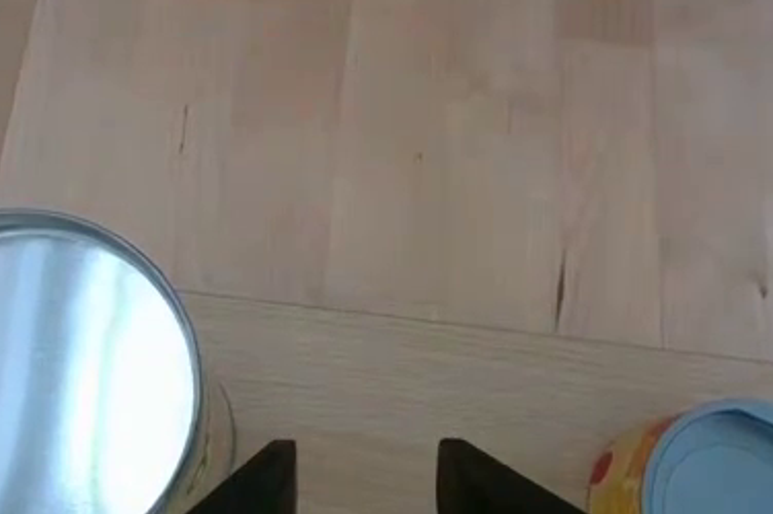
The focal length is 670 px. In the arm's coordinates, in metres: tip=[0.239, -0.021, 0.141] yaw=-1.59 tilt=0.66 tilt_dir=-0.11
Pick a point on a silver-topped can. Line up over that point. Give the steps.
Silver-topped can: pixel (9, 424)
Going straight down, the gripper lands at: (311, 510)
Gap right in the image: about -0.060 m
Gap up in the image: about 0.008 m
Image right, in the arm's axes = (cos(yaw), sin(yaw)) = (cos(-1.59), sin(-1.59)) = (-0.019, -1.000)
Image up, in the arm's axes = (-sin(yaw), cos(yaw)) = (1.000, -0.019)
Move = gap right * image right + gap up * image up = -0.060 * (-0.019, -1.000) + 0.008 * (1.000, -0.019) = (0.009, 0.060) m
Goal = tip + move = (0.239, -0.021) + (0.009, 0.060) = (0.248, 0.039) m
Distance to move = sqrt(0.009^2 + 0.060^2) = 0.061 m
Lined up before the move (within 0.02 m)? 0.061 >= 0.02, so no
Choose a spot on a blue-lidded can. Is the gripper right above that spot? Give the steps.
Blue-lidded can: pixel (741, 494)
Going straight down, the gripper lands at: (311, 510)
Gap right in the image: about 0.122 m
Gap up in the image: about 0.003 m
Image right, in the arm's axes = (cos(yaw), sin(yaw)) = (cos(-1.59), sin(-1.59)) = (-0.019, -1.000)
Image up, in the arm's axes = (-sin(yaw), cos(yaw)) = (1.000, -0.019)
Move = gap right * image right + gap up * image up = 0.122 * (-0.019, -1.000) + 0.003 * (1.000, -0.019) = (0.001, -0.122) m
Goal = tip + move = (0.239, -0.021) + (0.001, -0.122) = (0.240, -0.143) m
Distance to move = sqrt(0.001^2 + (-0.122)^2) = 0.122 m
Lined up (within 0.02 m)? 0.122 >= 0.02, so no
